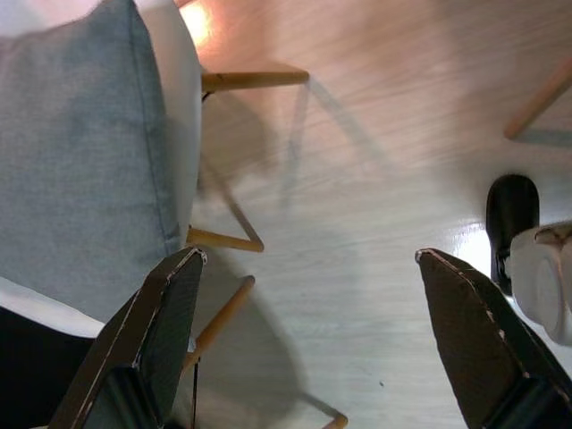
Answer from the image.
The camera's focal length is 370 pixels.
Depth of the spot at [478, 142] from the viewer?
A: 1181 mm
B: 598 mm
C: 303 mm
B

Which is further into the scene, the spot at [308, 184] or the spot at [455, 318]?
A: the spot at [455, 318]
B: the spot at [308, 184]
B

At what distance from the camera does the spot at [395, 299] appear?
A: 1035 mm
B: 487 mm
C: 710 mm
C

Give the depth of the spot at [288, 41] relative to the camera.
A: 704 mm
B: 1152 mm
C: 263 mm
D: 430 mm
A

